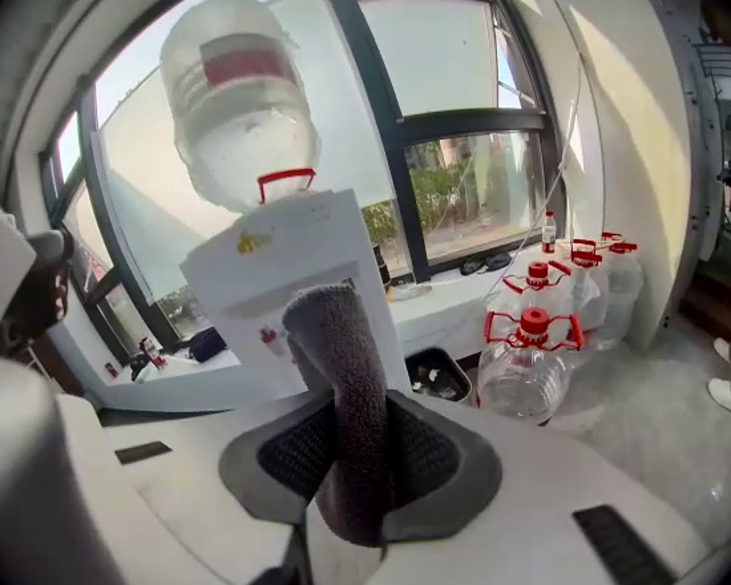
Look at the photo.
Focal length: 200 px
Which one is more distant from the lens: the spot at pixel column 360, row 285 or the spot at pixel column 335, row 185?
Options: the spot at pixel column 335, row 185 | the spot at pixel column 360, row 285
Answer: the spot at pixel column 335, row 185
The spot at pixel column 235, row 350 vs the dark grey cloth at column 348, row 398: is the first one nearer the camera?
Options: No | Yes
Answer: No
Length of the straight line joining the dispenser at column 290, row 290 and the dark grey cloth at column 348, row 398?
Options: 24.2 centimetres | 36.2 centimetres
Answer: 24.2 centimetres
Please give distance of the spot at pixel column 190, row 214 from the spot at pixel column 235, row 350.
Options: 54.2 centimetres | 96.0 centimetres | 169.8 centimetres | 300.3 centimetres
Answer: 96.0 centimetres
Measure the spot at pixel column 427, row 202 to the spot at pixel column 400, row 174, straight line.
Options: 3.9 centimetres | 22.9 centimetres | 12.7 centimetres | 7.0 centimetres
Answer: 22.9 centimetres
